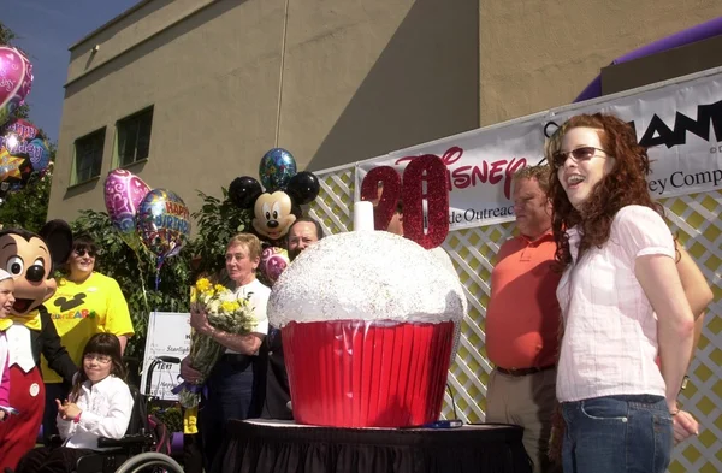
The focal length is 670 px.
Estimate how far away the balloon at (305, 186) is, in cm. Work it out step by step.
Edges: (285, 189), (320, 189)
True size ≈ 25.4 cm
Size in pixels = 320 − 285 = 35 px
Distance from the camera = focal length × true size ÷ size in pixels = 670 × 25.4 ÷ 35 = 486.2 cm
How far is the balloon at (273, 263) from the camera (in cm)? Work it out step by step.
Edges: (272, 246), (272, 284)
True size ≈ 21.0 cm
Size in pixels = 284 − 246 = 38 px
Distance from the camera = focal length × true size ÷ size in pixels = 670 × 21.0 ÷ 38 = 370.3 cm
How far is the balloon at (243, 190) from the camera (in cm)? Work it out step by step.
Edges: (228, 191), (263, 191)
True size ≈ 29.8 cm
Size in pixels = 263 − 228 = 35 px
Distance from the camera = focal length × true size ÷ size in pixels = 670 × 29.8 ÷ 35 = 570.5 cm
